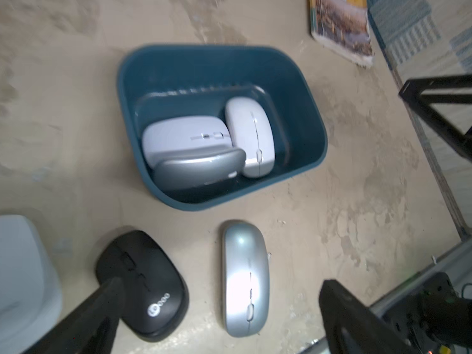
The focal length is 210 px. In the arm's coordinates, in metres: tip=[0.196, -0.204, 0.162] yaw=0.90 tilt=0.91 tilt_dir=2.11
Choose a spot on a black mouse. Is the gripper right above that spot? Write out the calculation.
Black mouse: at (134, 259)
Spot straight below the gripper: (170, 270)
Gap right in the image ~ -0.033 m
Gap up in the image ~ 0.010 m
Image right, in the arm's axes = (cos(yaw), sin(yaw)) = (cos(0.90), sin(0.90)) = (0.622, 0.783)
Image up, in the arm's axes = (-sin(yaw), cos(yaw)) = (-0.783, 0.622)
Move = gap right * image right + gap up * image up = -0.033 * (0.622, 0.783) + 0.010 * (-0.783, 0.622) = (-0.028, -0.020) m
Target = tip + move = (0.196, -0.204) + (-0.028, -0.020) = (0.168, -0.224) m
Length of the move = sqrt((-0.028)**2 + (-0.020)**2) = 0.034 m
Lined up (within 0.02 m)? 0.034 >= 0.02, so no
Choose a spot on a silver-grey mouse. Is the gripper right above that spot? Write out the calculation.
Silver-grey mouse: at (245, 255)
Spot straight below the gripper: (170, 270)
Gap right in the image ~ 0.083 m
Gap up in the image ~ 0.012 m
Image right, in the arm's axes = (cos(yaw), sin(yaw)) = (cos(0.90), sin(0.90)) = (0.622, 0.783)
Image up, in the arm's axes = (-sin(yaw), cos(yaw)) = (-0.783, 0.622)
Move = gap right * image right + gap up * image up = 0.083 * (0.622, 0.783) + 0.012 * (-0.783, 0.622) = (0.042, 0.072) m
Target = tip + move = (0.196, -0.204) + (0.042, 0.072) = (0.238, -0.132) m
Length of the move = sqrt(0.042**2 + 0.072**2) = 0.083 m
Lined up (within 0.02 m)? 0.083 >= 0.02, so no
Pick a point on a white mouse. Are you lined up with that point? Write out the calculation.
White mouse: at (248, 123)
Spot straight below the gripper: (170, 270)
Gap right in the image ~ 0.082 m
Gap up in the image ~ 0.162 m
Image right, in the arm's axes = (cos(yaw), sin(yaw)) = (cos(0.90), sin(0.90)) = (0.622, 0.783)
Image up, in the arm's axes = (-sin(yaw), cos(yaw)) = (-0.783, 0.622)
Move = gap right * image right + gap up * image up = 0.082 * (0.622, 0.783) + 0.162 * (-0.783, 0.622) = (-0.076, 0.165) m
Target = tip + move = (0.196, -0.204) + (-0.076, 0.165) = (0.120, -0.039) m
Length of the move = sqrt((-0.076)**2 + 0.165**2) = 0.182 m
Lined up (within 0.02 m)? 0.182 >= 0.02, so no
